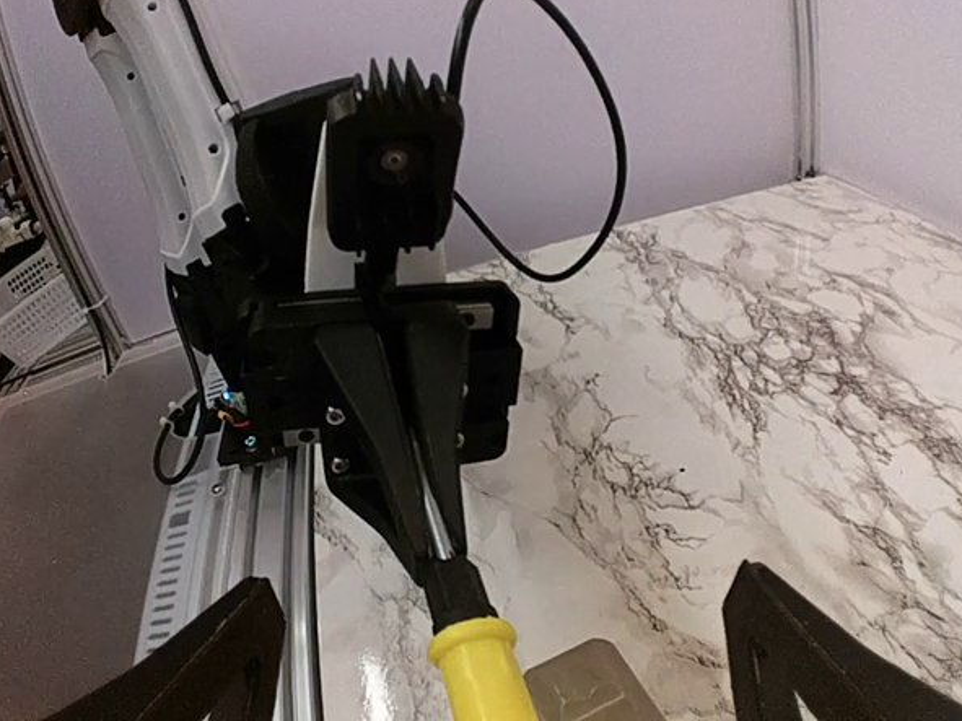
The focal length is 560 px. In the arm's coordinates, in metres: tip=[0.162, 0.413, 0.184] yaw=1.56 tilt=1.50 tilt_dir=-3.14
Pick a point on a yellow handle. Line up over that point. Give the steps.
Yellow handle: pixel (482, 672)
Where the gripper would land: (514, 633)
Offset right in the picture ≈ -0.006 m
Offset up in the picture ≈ -0.009 m
Picture right, in the arm's axes = (cos(yaw), sin(yaw)) = (cos(1.56), sin(1.56)) = (0.011, 1.000)
Picture up, in the arm's axes = (-sin(yaw), cos(yaw)) = (-1.000, 0.011)
Move = offset right * picture right + offset up * picture up = -0.006 * (0.011, 1.000) + (-0.009) * (-1.000, 0.011) = (0.009, -0.006) m
Goal = tip + move = (0.162, 0.413) + (0.009, -0.006) = (0.171, 0.407) m
Distance to move = sqrt(0.009^2 + (-0.006)^2) = 0.011 m
Lined up already (within 0.02 m)? 0.011 < 0.02, so yes
